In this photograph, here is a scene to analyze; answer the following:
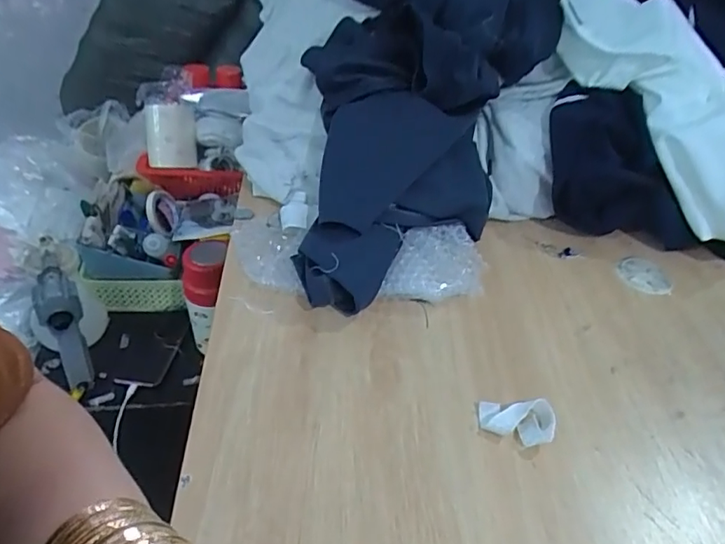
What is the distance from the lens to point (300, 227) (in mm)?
590

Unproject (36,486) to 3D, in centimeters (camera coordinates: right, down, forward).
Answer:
(-15.3, 10.1, 25.6)

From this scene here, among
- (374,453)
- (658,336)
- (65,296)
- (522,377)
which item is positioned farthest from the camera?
(65,296)

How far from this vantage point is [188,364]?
3.050 ft

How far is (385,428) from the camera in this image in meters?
0.452

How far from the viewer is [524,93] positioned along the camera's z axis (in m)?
0.731

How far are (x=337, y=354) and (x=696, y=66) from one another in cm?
58.3

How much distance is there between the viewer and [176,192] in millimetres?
1159

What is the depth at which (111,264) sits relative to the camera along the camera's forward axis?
0.954m

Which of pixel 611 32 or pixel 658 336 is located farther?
pixel 611 32

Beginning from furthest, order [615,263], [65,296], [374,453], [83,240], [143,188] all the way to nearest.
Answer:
[143,188], [83,240], [65,296], [615,263], [374,453]

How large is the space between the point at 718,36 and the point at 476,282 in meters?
0.538

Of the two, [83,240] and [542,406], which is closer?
[542,406]

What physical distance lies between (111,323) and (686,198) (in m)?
0.948

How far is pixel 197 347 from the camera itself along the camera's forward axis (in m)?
0.925

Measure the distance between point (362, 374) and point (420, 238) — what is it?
6.72 inches

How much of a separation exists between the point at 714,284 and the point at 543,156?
25.7 cm

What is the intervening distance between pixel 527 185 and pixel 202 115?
0.758 meters

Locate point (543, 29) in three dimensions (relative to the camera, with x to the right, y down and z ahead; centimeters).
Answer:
(23.7, -31.7, 69.1)

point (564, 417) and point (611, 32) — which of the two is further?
point (611, 32)

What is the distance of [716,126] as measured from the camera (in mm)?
631

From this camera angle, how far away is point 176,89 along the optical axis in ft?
4.000

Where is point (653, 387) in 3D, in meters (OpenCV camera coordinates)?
(0.282, 0.112, 0.509)
